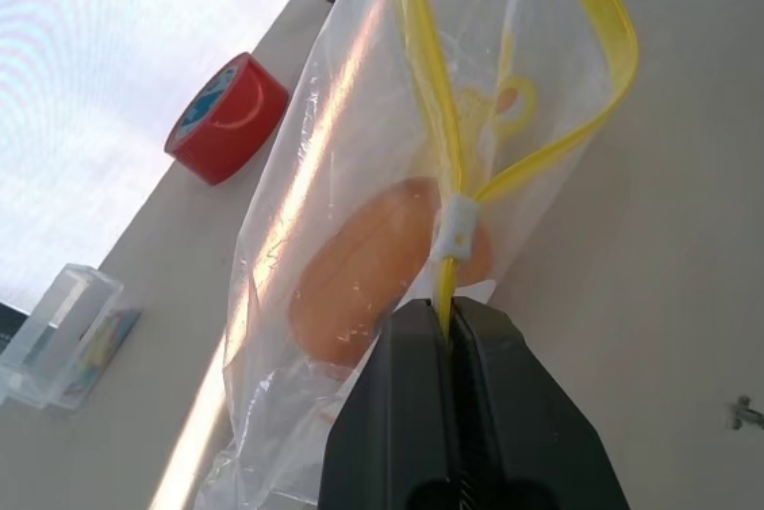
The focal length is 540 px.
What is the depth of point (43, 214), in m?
0.746
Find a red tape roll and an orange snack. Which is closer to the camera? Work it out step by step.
Red tape roll: at (237, 110), depth ≈ 43.0 cm
Orange snack: at (367, 265), depth ≈ 16.9 cm
Comparison: 16.9 < 43.0
Answer: orange snack
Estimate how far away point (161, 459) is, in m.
0.269
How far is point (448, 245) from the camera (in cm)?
9.5
